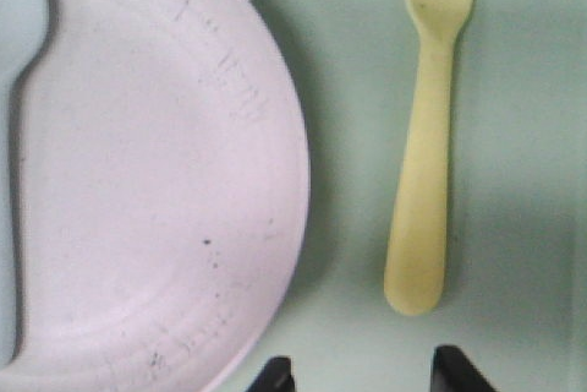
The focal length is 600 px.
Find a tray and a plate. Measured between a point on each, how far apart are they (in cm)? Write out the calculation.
Tray: at (524, 308), depth ≈ 23.0 cm
Plate: at (162, 161), depth ≈ 22.7 cm
Difference across the image ≈ 14.8 cm
Depth difference = 23.0 - 22.7 = 0.3 cm
Total distance = √(difference across the image² + depth difference²) = √(14.8² + 0.3²) = 14.8 cm
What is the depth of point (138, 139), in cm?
22.7
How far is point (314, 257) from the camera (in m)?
0.229
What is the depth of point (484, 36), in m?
0.232
